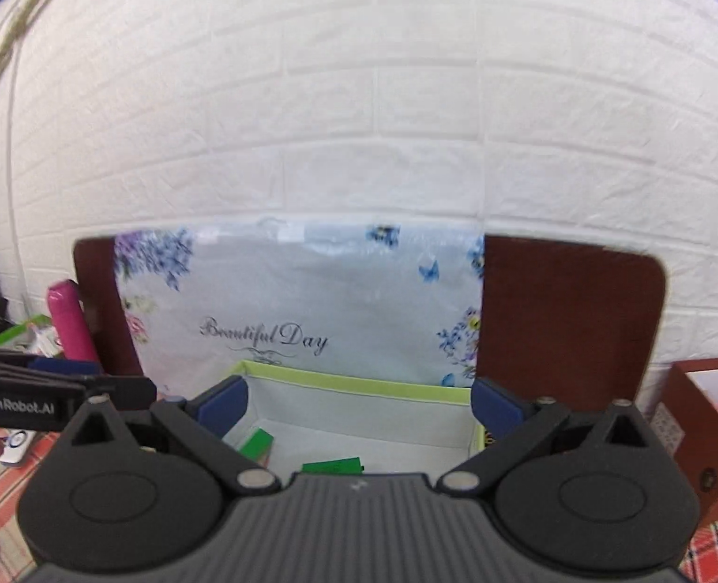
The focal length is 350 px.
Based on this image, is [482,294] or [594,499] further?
[482,294]

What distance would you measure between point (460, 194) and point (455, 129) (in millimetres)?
63

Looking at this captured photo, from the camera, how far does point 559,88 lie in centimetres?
25.2

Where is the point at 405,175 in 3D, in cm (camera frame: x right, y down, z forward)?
(4.4, -11.1, 32.0)

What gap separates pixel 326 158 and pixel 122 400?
0.283m

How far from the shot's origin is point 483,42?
256 millimetres

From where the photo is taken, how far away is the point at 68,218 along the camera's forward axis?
1.531 ft

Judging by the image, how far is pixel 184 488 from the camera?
48 millimetres

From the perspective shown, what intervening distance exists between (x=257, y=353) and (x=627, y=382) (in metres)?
0.434

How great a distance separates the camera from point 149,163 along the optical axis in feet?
1.267

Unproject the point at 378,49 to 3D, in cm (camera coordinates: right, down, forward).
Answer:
(1.9, -23.7, 28.3)

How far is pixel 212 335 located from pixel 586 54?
53.2cm

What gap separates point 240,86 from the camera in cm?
32.6

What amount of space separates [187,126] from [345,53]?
210 millimetres

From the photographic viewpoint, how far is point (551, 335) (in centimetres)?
30.7

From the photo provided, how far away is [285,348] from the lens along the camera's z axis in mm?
384

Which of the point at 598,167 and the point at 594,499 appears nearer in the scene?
the point at 594,499

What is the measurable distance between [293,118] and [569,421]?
351 mm

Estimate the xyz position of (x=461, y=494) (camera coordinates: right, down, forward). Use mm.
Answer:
(19, 36, 53)

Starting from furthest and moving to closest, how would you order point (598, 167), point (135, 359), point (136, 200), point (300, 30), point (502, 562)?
point (135, 359)
point (136, 200)
point (300, 30)
point (598, 167)
point (502, 562)

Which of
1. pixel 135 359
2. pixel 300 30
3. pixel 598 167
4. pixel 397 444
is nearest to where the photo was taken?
pixel 598 167

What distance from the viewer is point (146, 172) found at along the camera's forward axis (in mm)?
391

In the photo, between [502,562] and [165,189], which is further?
[165,189]
